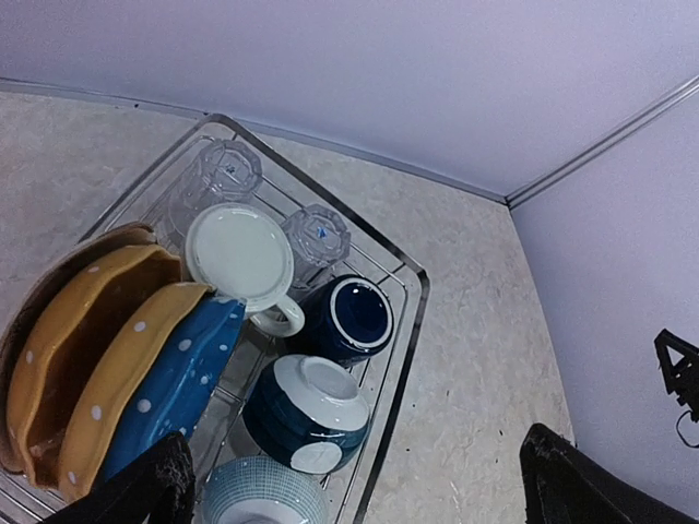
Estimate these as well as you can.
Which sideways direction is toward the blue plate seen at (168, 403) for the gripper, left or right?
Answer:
left
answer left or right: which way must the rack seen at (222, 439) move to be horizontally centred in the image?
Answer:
right
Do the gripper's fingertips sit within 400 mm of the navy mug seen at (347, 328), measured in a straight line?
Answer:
yes
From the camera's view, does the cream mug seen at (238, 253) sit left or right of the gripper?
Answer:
left
